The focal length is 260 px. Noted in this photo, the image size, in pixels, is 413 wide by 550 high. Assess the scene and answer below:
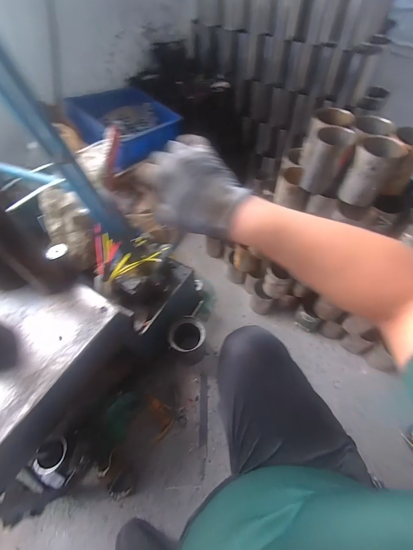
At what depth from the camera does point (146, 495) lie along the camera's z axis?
0.75 metres

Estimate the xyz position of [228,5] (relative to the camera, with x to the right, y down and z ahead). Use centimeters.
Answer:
(9.0, -110.1, 105.1)

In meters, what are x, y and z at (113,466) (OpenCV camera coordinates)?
(-0.267, 0.550, 0.739)

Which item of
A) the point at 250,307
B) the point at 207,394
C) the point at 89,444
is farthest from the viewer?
the point at 250,307

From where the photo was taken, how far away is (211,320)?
102.7 centimetres

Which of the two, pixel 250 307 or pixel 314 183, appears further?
pixel 250 307

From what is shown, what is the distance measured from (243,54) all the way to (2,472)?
1.61 m

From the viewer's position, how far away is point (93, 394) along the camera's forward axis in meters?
0.70

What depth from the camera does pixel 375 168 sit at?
573 mm

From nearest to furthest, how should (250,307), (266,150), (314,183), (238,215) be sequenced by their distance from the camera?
(238,215) → (314,183) → (250,307) → (266,150)

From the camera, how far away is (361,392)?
0.86m

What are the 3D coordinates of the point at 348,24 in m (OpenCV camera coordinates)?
(0.501, -0.887, 0.909)

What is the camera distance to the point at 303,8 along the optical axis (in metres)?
0.94

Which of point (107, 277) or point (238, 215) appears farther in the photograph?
point (107, 277)

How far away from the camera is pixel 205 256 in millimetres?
1162

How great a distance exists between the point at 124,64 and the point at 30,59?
1.398 ft

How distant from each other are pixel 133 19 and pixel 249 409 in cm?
152.3

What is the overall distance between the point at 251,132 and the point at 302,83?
1.061ft

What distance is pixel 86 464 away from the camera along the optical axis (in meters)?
0.73

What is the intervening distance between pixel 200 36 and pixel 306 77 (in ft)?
1.69

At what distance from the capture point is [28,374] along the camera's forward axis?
51.5 centimetres

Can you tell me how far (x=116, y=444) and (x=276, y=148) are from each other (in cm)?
144.5

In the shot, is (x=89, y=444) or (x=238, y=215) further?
(x=89, y=444)
